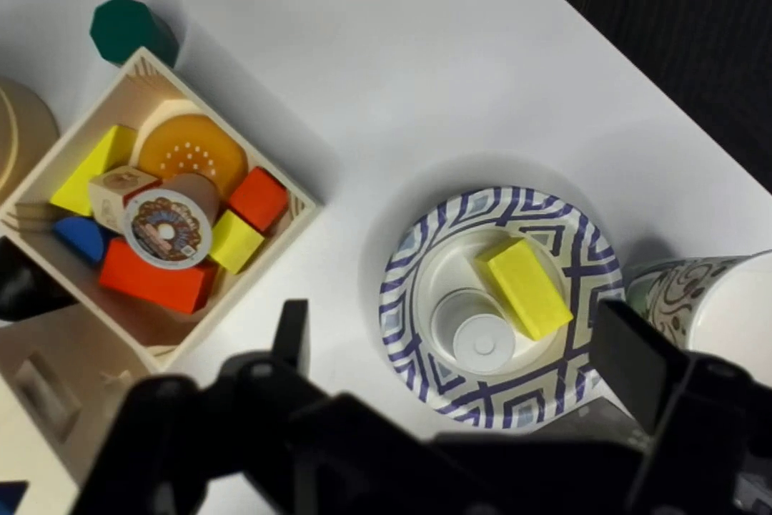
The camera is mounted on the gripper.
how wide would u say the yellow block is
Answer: Roughly 33 mm
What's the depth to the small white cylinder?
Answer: Roughly 311 mm
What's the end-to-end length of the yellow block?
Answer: Roughly 62 mm
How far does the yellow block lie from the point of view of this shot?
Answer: Roughly 321 mm
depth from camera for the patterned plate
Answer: Roughly 320 mm
